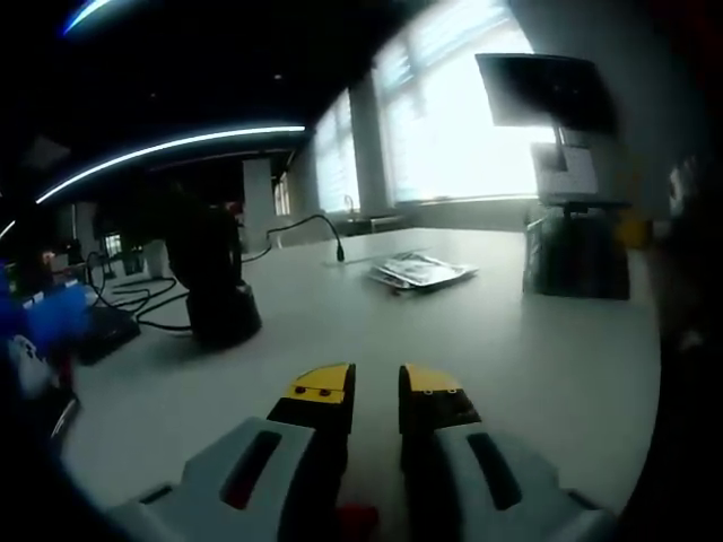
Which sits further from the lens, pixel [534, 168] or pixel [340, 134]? pixel [340, 134]
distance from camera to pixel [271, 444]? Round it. 2 inches
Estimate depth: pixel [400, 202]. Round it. 87 inches
